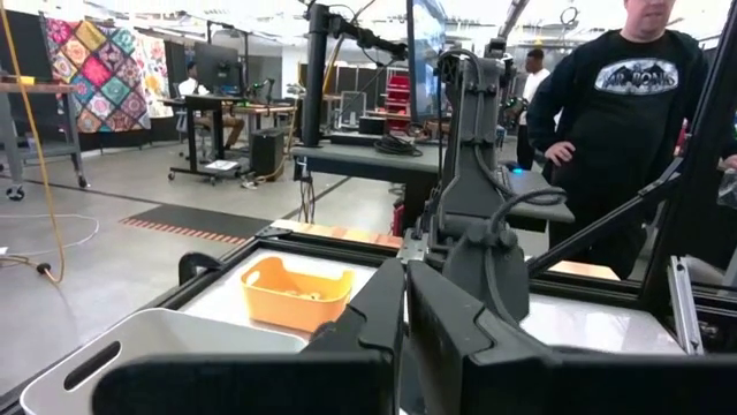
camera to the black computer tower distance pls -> 433.2cm
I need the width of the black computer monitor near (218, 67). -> 45.3cm
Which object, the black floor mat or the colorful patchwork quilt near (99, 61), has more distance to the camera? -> the colorful patchwork quilt
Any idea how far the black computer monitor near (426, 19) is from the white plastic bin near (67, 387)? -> 107.8cm
